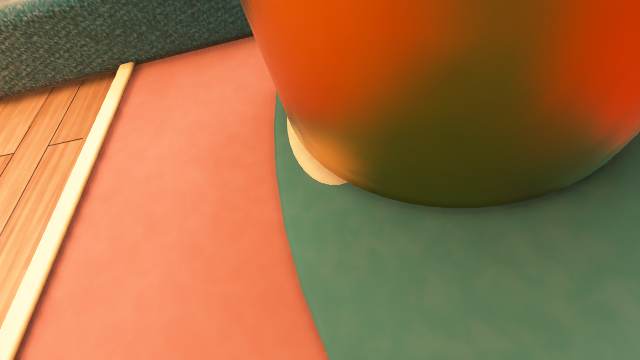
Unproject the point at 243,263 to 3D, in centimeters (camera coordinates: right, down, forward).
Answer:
(-16.3, 17.8, 62.8)

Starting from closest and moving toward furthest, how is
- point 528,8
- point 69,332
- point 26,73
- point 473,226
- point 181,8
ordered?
point 528,8 < point 473,226 < point 69,332 < point 181,8 < point 26,73

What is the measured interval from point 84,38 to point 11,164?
499 millimetres

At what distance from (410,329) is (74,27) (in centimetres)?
133.5

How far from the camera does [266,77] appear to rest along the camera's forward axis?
3.072 feet

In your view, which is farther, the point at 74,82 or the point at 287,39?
the point at 74,82

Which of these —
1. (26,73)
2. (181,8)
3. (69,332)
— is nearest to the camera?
(69,332)

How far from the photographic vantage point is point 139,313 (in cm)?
61.9

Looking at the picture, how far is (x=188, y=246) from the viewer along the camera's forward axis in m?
0.678

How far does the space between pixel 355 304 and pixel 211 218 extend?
1.284ft

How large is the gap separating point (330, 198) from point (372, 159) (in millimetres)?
162

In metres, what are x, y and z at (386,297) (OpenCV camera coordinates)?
(0.117, 0.207, 0.519)

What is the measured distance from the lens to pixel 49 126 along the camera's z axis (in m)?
1.079

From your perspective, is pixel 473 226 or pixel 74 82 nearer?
pixel 473 226

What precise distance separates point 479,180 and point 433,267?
6.79 inches

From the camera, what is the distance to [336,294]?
539 mm

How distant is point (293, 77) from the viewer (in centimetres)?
47.6

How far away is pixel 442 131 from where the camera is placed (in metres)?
0.400

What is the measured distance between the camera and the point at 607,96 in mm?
338

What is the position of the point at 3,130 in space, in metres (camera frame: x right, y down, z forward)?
(-1.214, -0.190, 1.131)

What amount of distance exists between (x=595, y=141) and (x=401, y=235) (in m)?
0.323

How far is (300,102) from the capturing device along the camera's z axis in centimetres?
52.7

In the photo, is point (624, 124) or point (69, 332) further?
point (69, 332)
